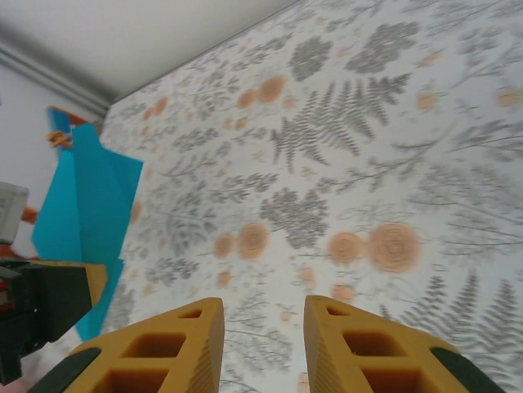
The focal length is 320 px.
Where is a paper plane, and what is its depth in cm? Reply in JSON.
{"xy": [90, 205], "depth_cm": 29.4}
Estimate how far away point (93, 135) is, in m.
0.29
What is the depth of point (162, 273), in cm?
42.4
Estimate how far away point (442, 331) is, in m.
0.22
